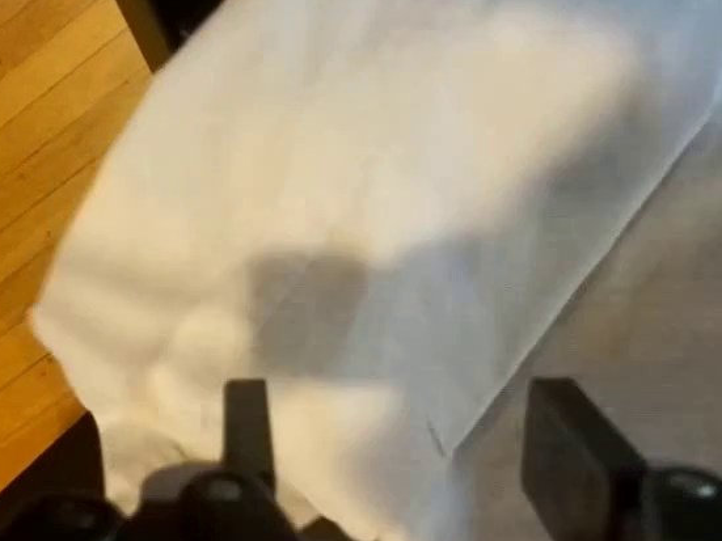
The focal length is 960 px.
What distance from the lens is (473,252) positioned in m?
0.194

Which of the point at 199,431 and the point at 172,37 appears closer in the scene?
the point at 199,431

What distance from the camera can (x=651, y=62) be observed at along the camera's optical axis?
19.4 cm

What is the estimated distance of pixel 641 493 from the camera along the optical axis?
131mm

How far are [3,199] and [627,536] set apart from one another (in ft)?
4.257

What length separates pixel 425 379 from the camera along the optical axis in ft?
0.635

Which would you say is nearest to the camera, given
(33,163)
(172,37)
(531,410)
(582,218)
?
(531,410)

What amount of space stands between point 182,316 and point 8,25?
127.8cm

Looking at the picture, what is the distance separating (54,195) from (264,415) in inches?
48.30

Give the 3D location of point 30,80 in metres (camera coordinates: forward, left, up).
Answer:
(1.320, 0.465, 0.269)

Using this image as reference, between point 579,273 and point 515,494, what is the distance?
4.5cm

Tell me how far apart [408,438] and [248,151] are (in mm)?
67

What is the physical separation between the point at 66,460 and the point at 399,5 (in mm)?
672

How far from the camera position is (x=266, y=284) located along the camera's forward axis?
0.198m

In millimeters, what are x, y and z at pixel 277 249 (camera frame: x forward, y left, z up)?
(199, 18, 4)

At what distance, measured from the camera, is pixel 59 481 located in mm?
781

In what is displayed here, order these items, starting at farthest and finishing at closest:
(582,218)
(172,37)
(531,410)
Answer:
(172,37)
(582,218)
(531,410)

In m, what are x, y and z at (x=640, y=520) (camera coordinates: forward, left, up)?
(0.126, -0.035, -0.032)

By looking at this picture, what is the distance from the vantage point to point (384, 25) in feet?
0.658

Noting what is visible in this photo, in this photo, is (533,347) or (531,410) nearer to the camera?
(531,410)

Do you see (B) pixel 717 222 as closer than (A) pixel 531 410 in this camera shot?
No

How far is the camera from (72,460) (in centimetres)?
78.1

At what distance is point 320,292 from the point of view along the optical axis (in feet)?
0.643
